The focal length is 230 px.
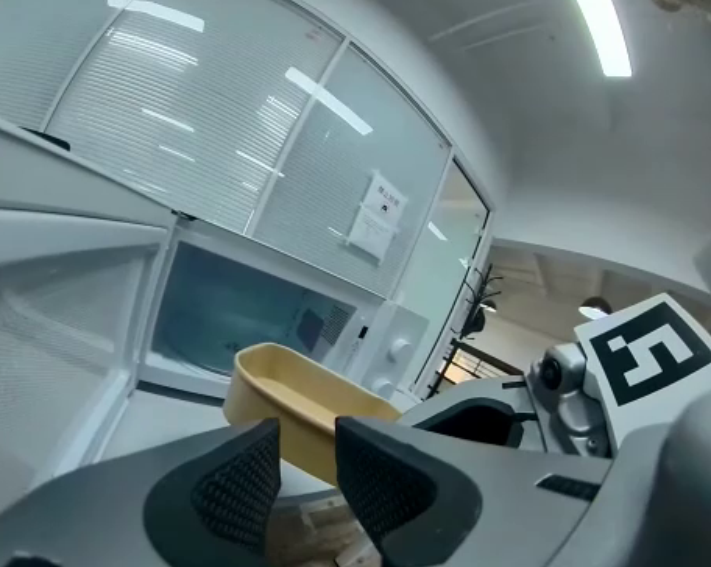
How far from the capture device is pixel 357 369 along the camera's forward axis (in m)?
0.38

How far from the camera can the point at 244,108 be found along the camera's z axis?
865 mm

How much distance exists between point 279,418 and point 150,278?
0.20 metres

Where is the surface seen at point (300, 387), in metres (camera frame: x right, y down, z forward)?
(-0.058, 0.115, 0.239)

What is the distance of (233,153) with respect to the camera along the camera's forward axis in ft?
2.92

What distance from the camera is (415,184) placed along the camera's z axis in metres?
1.59

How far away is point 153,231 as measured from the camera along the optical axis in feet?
0.52

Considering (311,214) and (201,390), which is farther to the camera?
(311,214)

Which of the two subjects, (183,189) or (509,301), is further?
(509,301)

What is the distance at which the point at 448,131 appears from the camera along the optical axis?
1.69 metres

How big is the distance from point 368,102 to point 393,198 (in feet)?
1.99

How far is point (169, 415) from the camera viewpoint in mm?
215

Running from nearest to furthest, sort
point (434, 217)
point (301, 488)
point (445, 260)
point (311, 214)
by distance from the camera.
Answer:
point (301, 488)
point (311, 214)
point (434, 217)
point (445, 260)

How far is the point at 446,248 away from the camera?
204.6 cm

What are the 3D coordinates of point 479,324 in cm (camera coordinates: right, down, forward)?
(114.8, 35.9, 210.3)

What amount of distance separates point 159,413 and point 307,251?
107.8cm

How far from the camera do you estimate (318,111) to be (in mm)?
1085

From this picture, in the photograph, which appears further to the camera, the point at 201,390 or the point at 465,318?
the point at 465,318

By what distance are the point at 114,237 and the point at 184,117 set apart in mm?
1076

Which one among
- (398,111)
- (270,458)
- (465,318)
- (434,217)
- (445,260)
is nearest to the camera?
(270,458)

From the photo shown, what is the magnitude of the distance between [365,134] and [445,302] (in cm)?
160.2

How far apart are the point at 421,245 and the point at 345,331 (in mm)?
1509

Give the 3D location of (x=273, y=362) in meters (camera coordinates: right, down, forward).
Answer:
(-0.087, 0.085, 0.234)
